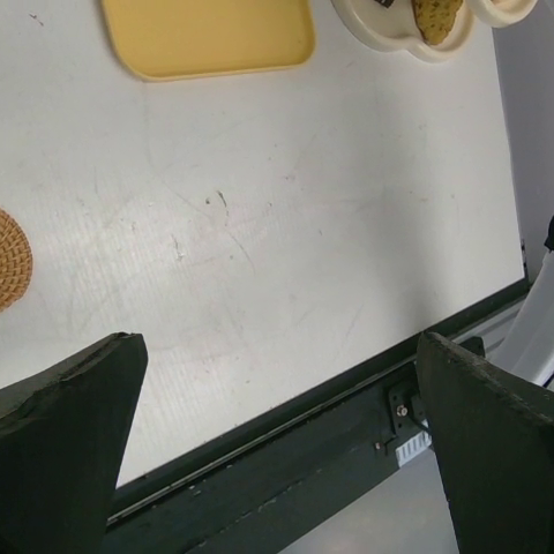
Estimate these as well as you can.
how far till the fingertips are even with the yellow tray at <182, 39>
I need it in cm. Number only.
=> 39.5
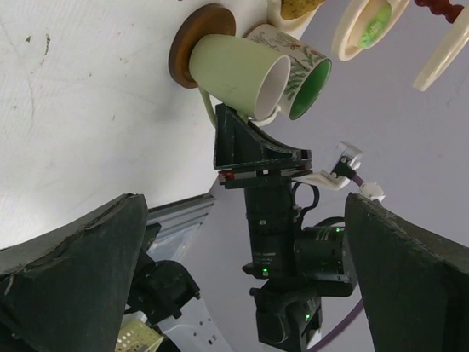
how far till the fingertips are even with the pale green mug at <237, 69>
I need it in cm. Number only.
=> 24.9
